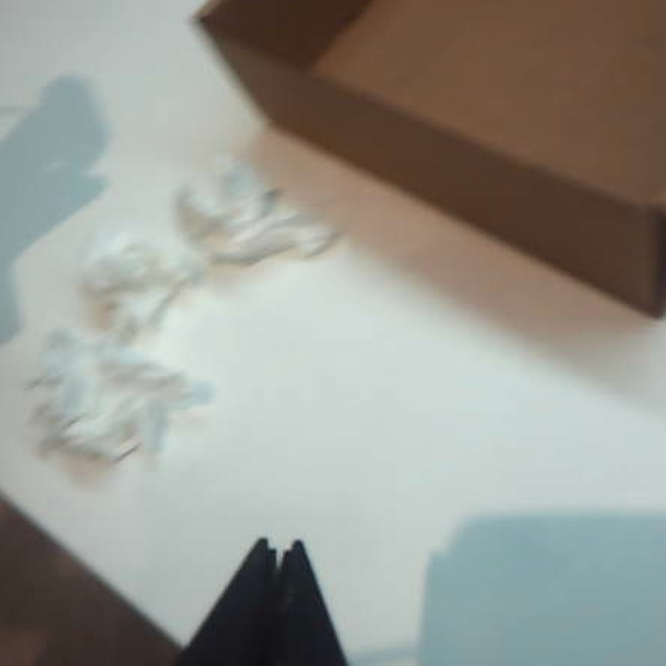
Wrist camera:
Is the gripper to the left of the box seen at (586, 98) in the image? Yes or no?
Yes.
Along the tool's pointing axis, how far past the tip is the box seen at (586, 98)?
20.9 centimeters.
